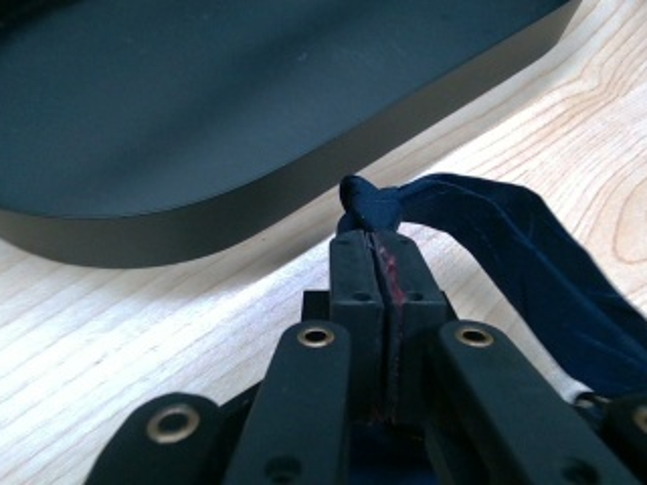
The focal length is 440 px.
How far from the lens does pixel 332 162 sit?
0.138 meters

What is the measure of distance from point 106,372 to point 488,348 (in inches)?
4.05

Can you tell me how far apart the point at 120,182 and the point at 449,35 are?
0.153 metres

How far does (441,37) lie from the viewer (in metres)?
0.196

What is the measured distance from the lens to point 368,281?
85mm

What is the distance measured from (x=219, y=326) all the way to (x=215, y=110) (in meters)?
0.084

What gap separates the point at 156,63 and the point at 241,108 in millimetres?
42

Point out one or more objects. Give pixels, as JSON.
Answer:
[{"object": "dark navy bow tie", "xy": [512, 251]}]

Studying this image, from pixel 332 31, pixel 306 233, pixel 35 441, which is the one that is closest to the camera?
pixel 35 441

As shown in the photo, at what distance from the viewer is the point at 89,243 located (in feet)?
0.396

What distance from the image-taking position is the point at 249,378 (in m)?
0.123

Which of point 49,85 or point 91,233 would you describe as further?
point 49,85

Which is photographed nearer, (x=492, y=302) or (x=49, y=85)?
(x=492, y=302)

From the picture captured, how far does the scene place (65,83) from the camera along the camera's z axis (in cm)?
16.8

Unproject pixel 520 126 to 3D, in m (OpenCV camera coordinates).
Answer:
(0.080, -0.047, 0.176)

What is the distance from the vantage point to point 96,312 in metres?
0.129

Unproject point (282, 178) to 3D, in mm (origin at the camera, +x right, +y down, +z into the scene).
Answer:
(-12, -18, 126)

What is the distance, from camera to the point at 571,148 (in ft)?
0.565
